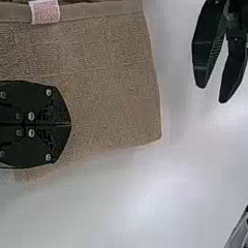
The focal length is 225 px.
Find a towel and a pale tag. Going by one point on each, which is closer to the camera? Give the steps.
Towel: at (110, 97), depth ≈ 27.7 cm
Pale tag: at (44, 12), depth ≈ 23.1 cm
Depths: 23.1 < 27.7
Closer: pale tag
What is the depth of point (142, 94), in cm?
30.2
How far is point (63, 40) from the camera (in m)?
0.246
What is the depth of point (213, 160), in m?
0.465
